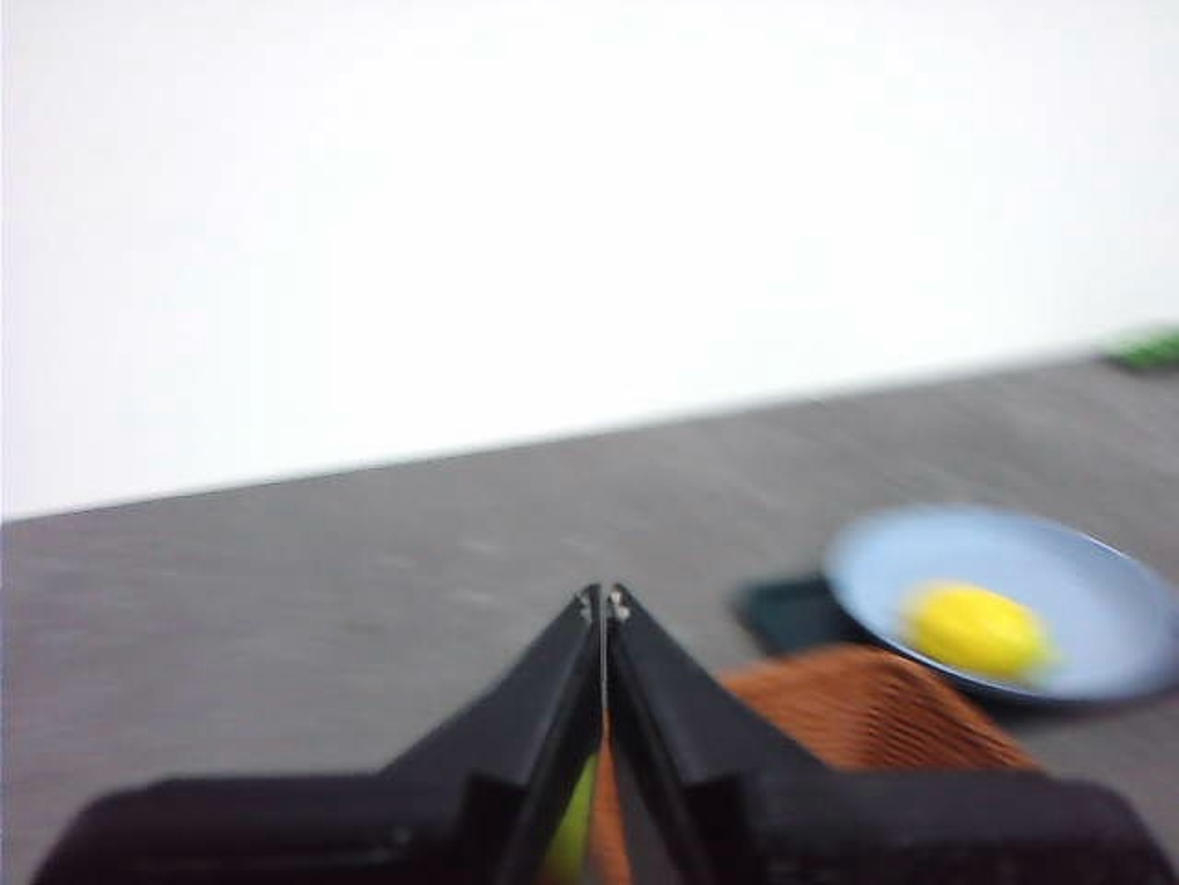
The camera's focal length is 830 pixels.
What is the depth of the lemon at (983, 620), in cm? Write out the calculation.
Actual size ≈ 4.8 cm
Edges: (971, 669), (991, 592)
Size in the image = √((991 - 971)² + (669 - 592)²) = 80 px
Depth = focal length · actual size / size in the image = 830 · 4.8 / 80 = 49.8 cm
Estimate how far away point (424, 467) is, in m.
0.813
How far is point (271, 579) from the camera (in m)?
0.640
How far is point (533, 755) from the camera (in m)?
0.082
